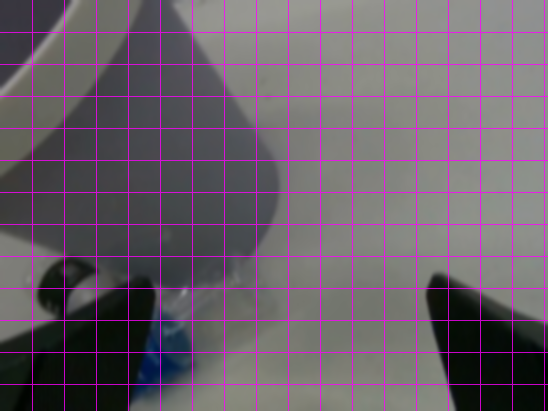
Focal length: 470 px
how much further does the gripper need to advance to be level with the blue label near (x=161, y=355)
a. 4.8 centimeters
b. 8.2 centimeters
b.
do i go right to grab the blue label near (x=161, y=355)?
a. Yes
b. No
b.
